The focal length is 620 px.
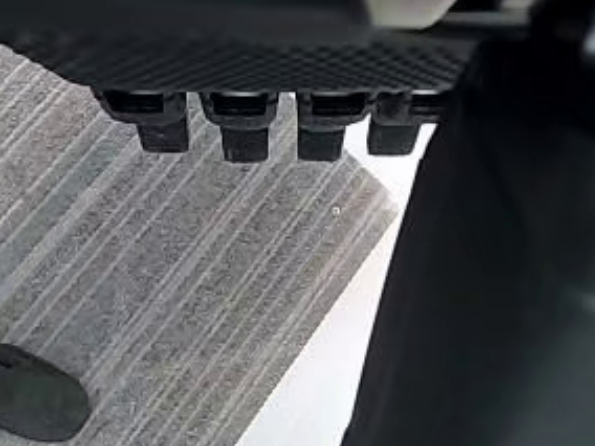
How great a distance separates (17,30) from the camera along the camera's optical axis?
6.4cm

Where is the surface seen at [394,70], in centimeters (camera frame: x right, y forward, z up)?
(1.2, 7.5, 1.8)

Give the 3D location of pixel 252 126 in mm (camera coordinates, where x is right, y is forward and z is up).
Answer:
(-8, 122, 19)

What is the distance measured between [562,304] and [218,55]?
0.05 m

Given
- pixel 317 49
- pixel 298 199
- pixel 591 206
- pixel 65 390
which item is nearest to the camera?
pixel 591 206

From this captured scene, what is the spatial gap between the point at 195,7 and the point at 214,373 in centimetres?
62.7

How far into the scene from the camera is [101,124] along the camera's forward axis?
64.0cm

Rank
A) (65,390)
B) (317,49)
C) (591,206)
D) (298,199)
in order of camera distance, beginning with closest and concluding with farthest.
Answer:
(591,206)
(317,49)
(65,390)
(298,199)

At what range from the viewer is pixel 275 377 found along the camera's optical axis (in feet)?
2.22

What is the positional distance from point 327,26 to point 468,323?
0.03m

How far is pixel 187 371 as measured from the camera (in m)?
0.64

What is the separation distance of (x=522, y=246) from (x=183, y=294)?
0.62 meters

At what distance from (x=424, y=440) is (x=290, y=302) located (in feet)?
2.10

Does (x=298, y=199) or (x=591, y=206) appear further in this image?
(x=298, y=199)

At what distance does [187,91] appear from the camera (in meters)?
0.10

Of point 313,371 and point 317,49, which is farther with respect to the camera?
point 313,371

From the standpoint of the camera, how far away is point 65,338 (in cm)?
60.5

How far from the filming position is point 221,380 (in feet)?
2.15

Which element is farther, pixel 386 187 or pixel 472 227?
pixel 386 187

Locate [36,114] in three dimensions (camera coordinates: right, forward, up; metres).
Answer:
(-0.256, 0.619, 0.107)

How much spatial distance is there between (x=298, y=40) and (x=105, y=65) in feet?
0.12

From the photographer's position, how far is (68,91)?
63.2 centimetres

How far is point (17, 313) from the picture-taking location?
0.59m
